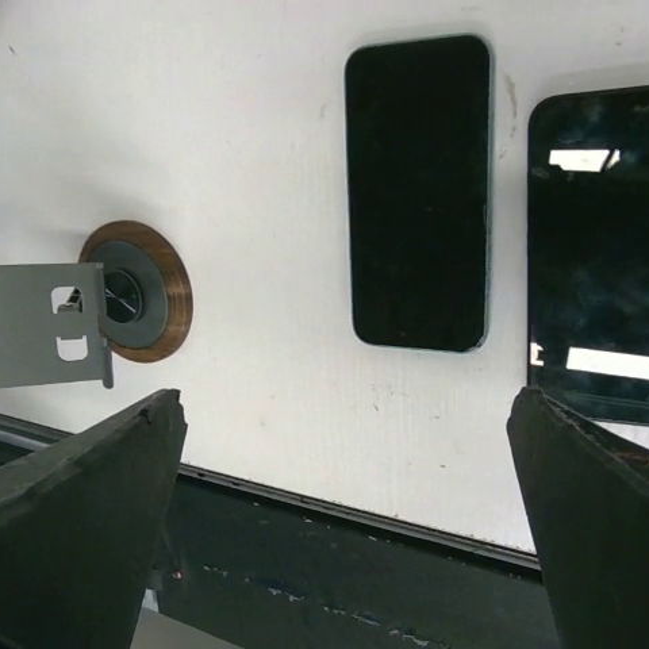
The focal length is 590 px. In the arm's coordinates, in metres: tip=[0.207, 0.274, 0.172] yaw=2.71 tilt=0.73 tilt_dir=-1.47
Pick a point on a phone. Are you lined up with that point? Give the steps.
Phone: pixel (418, 81)
Going straight down, the gripper lands at: (484, 291)
Offset right in the image ~ -0.034 m
Offset up in the image ~ 0.096 m
Image right, in the arm's axes = (cos(yaw), sin(yaw)) = (cos(2.71), sin(2.71)) = (-0.908, 0.418)
Image up, in the arm's axes = (-sin(yaw), cos(yaw)) = (-0.418, -0.908)
Move = offset right * image right + offset up * image up = -0.034 * (-0.908, 0.418) + 0.096 * (-0.418, -0.908) = (-0.009, -0.101) m
Goal = tip + move = (0.207, 0.274) + (-0.009, -0.101) = (0.198, 0.173) m
Distance to move = sqrt((-0.009)**2 + (-0.101)**2) = 0.101 m
Lined up (within 0.02 m)? 0.101 >= 0.02, so no
